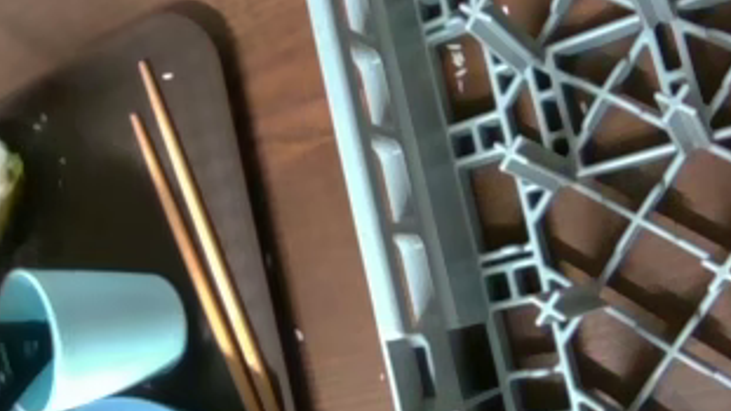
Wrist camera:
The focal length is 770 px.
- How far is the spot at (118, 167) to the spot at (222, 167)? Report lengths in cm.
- 7.9 centimeters
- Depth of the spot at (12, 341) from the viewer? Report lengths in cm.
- 36.5 centimeters
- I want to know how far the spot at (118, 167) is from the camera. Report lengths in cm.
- 46.1 centimeters
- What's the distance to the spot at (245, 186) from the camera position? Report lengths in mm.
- 418 millimeters
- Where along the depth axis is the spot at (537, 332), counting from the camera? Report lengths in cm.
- 34.0 centimeters
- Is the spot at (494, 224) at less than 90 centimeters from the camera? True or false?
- true
